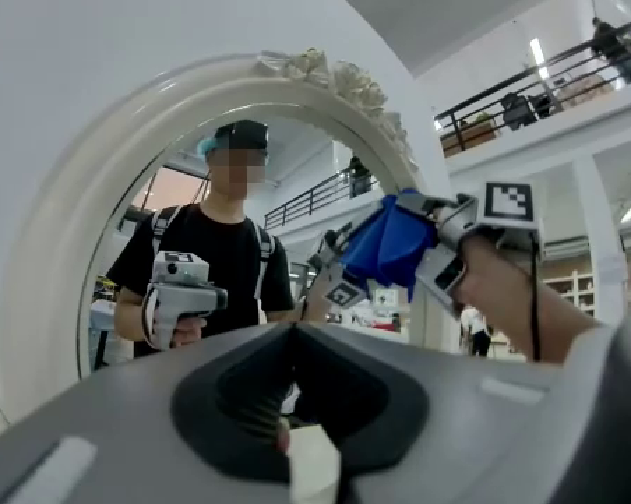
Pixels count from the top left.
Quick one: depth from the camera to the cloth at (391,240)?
28.0 centimetres.
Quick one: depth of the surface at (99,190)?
8.8 centimetres.
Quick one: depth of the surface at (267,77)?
17.0 centimetres.
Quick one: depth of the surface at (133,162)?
10.7 centimetres.
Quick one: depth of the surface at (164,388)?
4.9 centimetres.
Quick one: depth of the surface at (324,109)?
24.7 centimetres.
